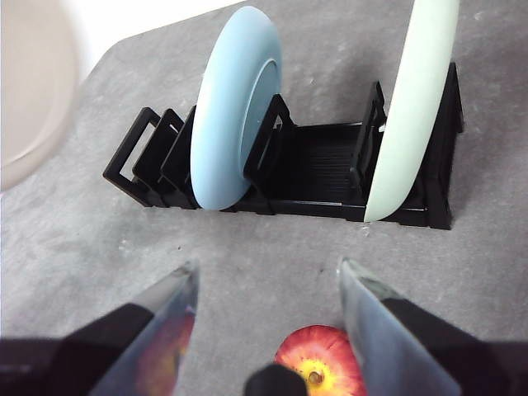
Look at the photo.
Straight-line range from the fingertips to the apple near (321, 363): 147 mm.
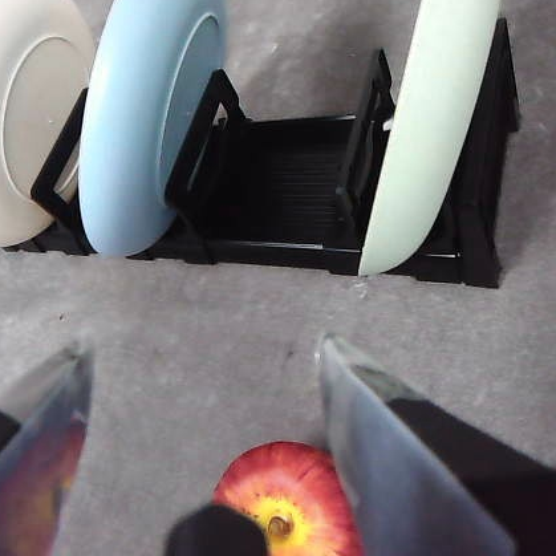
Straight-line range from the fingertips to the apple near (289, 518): 149 mm.
